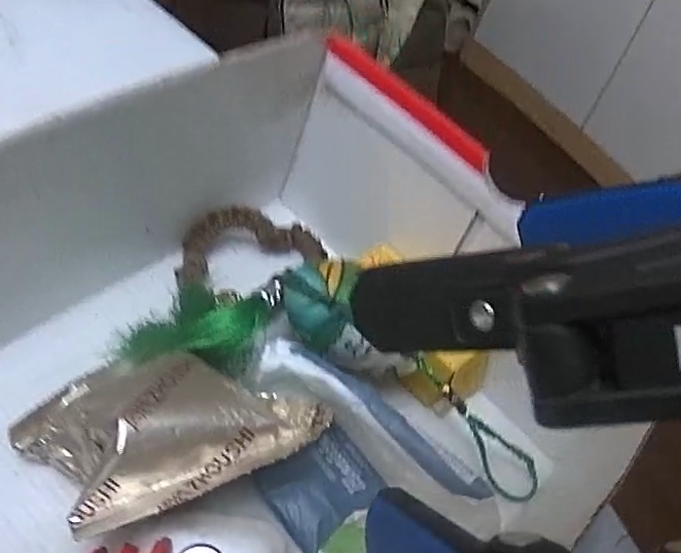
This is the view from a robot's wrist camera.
- Give me the depth of the point at (575, 50).
- Somewhere near 72 inches.
- Could you figure out which of the point at (191, 176) and the point at (203, 544) is farther away?
- My answer is the point at (191, 176).
- Find the depth of the point at (558, 454).
- It's roughly 14 inches from the lens.
- Check if the point at (124, 64) is closer to camera than the point at (188, 84). Yes or no?
- no
- Depth estimate for the point at (174, 182), please.
- That's 13 inches.
